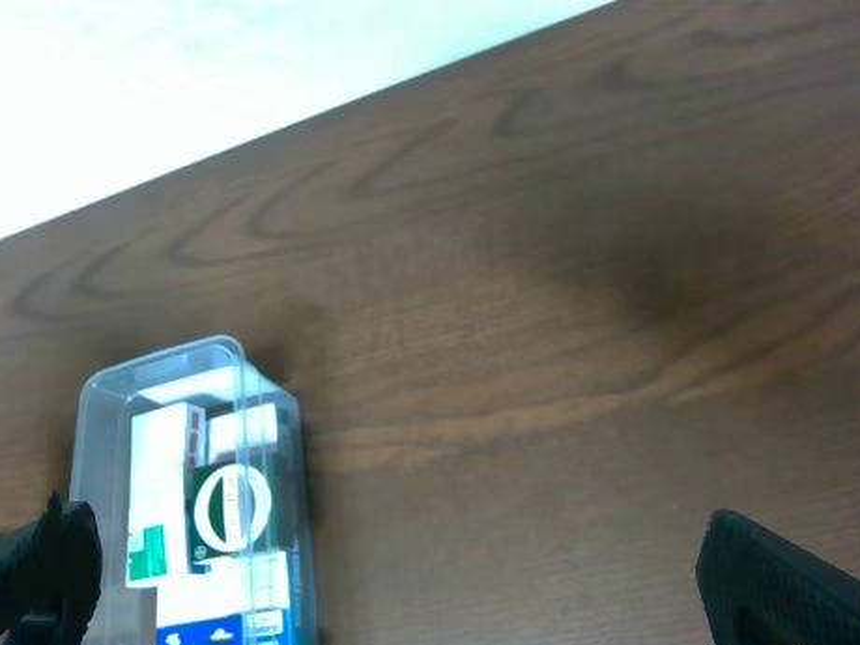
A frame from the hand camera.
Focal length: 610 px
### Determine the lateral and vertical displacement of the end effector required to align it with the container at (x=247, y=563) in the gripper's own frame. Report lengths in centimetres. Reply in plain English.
10.0 centimeters left and 23.0 centimeters down to line up with the container.

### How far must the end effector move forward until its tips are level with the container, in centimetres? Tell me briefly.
22.5 centimeters along the approach axis.

